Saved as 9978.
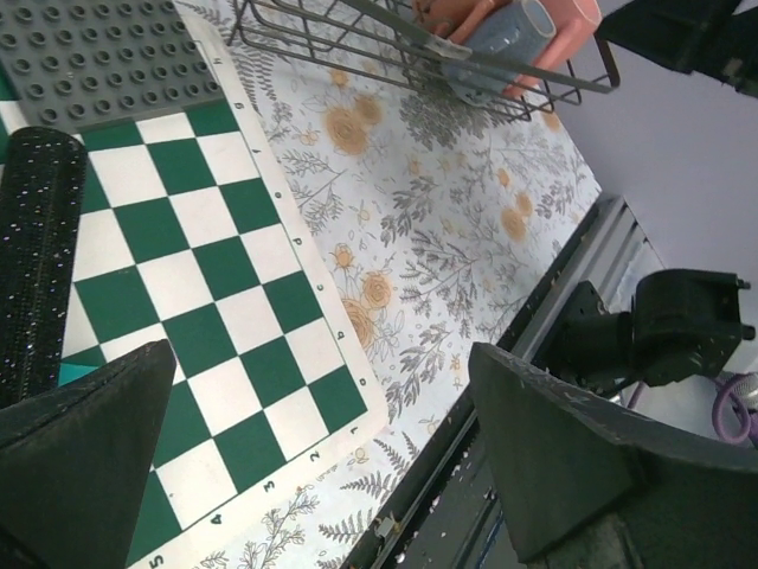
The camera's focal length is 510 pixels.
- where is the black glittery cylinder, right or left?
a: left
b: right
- a
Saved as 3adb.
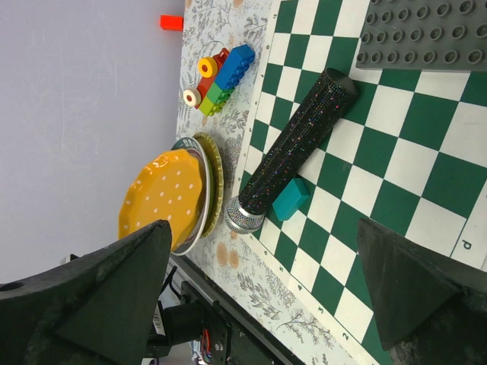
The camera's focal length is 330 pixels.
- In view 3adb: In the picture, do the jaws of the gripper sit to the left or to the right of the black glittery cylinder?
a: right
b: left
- b
